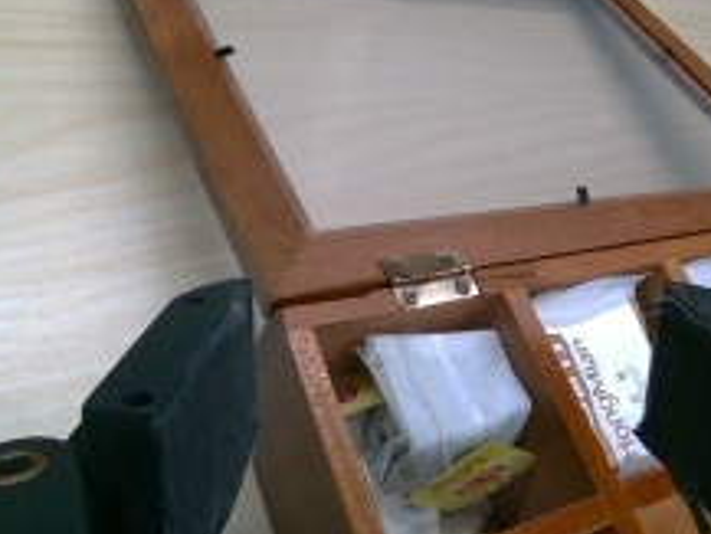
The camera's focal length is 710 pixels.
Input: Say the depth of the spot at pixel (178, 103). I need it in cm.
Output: It's about 20.2 cm away.
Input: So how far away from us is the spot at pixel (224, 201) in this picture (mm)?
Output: It's 181 mm away.
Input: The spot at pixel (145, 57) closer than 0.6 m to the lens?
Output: yes
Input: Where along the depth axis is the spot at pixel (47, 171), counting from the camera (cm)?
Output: Maybe 21.8 cm.
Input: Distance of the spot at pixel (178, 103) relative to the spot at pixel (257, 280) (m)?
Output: Looks like 0.064 m.
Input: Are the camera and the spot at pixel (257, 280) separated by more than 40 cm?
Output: no
